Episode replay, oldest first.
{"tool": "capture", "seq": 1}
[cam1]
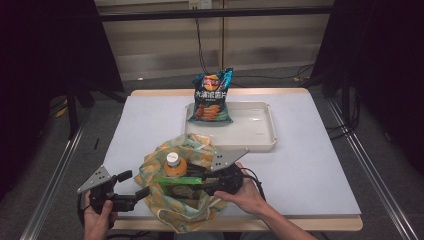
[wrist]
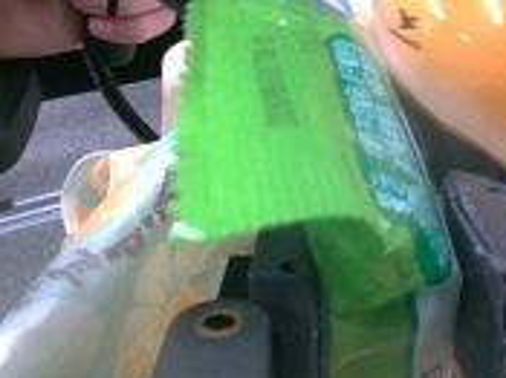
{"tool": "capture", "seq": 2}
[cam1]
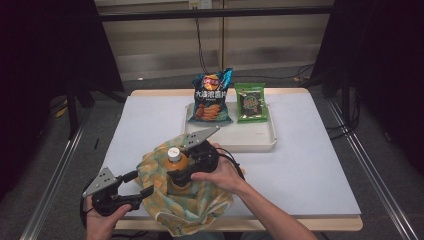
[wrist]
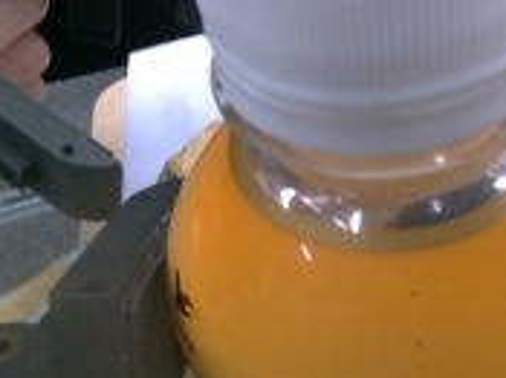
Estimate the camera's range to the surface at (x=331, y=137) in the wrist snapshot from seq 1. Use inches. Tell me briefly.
I'd estimate 2.9 inches.
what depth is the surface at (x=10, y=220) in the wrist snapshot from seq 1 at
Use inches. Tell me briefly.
56.6 inches or so.
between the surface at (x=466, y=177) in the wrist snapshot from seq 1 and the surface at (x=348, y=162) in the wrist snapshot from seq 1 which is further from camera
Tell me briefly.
I'd go with the surface at (x=466, y=177) in the wrist snapshot from seq 1.
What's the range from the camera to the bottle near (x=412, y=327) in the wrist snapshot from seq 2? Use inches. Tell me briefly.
2.5 inches, roughly.
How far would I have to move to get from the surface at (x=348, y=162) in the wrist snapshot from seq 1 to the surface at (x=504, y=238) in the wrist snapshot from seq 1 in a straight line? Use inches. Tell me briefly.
~0.9 inches
